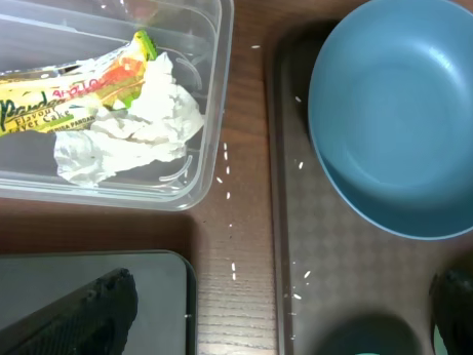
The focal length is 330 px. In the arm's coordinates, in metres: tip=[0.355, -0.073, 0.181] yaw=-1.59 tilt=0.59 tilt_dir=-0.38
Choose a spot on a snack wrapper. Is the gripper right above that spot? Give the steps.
Snack wrapper: pixel (47, 100)
Spot straight below the gripper: (229, 231)
Error right in the image ≈ -0.130 m
Error up in the image ≈ 0.093 m
Image right, in the arm's axes = (cos(yaw), sin(yaw)) = (cos(-1.59), sin(-1.59)) = (-0.019, -1.000)
Image up, in the arm's axes = (-sin(yaw), cos(yaw)) = (1.000, -0.019)
Move = error right × image right + error up × image up = -0.130 × (-0.019, -1.000) + 0.093 × (1.000, -0.019) = (0.095, 0.128) m
New position = tip + move = (0.355, -0.073) + (0.095, 0.128) = (0.450, 0.055) m
Length of the move = √(0.095² + 0.128²) = 0.159 m
Lined up (within 0.02 m)? 0.159 ≥ 0.02, so no
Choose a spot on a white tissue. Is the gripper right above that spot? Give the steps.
White tissue: pixel (135, 135)
Spot straight below the gripper: (229, 231)
Error right in the image ≈ -0.070 m
Error up in the image ≈ 0.070 m
Image right, in the arm's axes = (cos(yaw), sin(yaw)) = (cos(-1.59), sin(-1.59)) = (-0.019, -1.000)
Image up, in the arm's axes = (-sin(yaw), cos(yaw)) = (1.000, -0.019)
Move = error right × image right + error up × image up = -0.070 × (-0.019, -1.000) + 0.070 × (1.000, -0.019) = (0.071, 0.069) m
New position = tip + move = (0.355, -0.073) + (0.071, 0.069) = (0.426, -0.004) m
Length of the move = √(0.071² + 0.069²) = 0.099 m
Lined up (within 0.02 m)? 0.099 ≥ 0.02, so no
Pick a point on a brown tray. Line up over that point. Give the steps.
Brown tray: pixel (373, 268)
Spot straight below the gripper: (229, 231)
Error right in the image ≈ 0.130 m
Error up in the image ≈ -0.034 m
Image right, in the arm's axes = (cos(yaw), sin(yaw)) = (cos(-1.59), sin(-1.59)) = (-0.019, -1.000)
Image up, in the arm's axes = (-sin(yaw), cos(yaw)) = (1.000, -0.019)
Move = error right × image right + error up × image up = 0.130 × (-0.019, -1.000) + (-0.034) × (1.000, -0.019) = (-0.036, -0.129) m
New position = tip + move = (0.355, -0.073) + (-0.036, -0.129) = (0.319, -0.202) m
Length of the move = √((-0.036)² + (-0.129)²) = 0.134 m
Lined up already (within 0.02 m)? 0.134 ≥ 0.02, so no
